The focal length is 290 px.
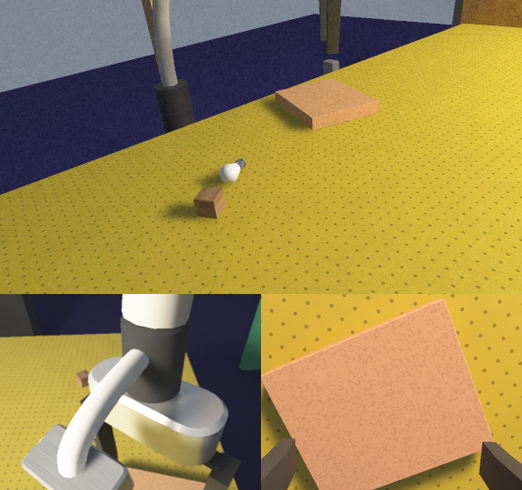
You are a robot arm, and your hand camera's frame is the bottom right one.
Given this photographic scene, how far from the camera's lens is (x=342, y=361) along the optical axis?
25.1 centimetres

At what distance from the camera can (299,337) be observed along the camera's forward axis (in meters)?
0.27

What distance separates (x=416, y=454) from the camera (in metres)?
0.28

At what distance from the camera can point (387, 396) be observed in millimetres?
264

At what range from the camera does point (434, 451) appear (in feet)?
0.93

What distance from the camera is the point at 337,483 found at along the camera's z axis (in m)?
0.29

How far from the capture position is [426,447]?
28.2 centimetres

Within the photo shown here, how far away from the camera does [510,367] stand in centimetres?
29.1
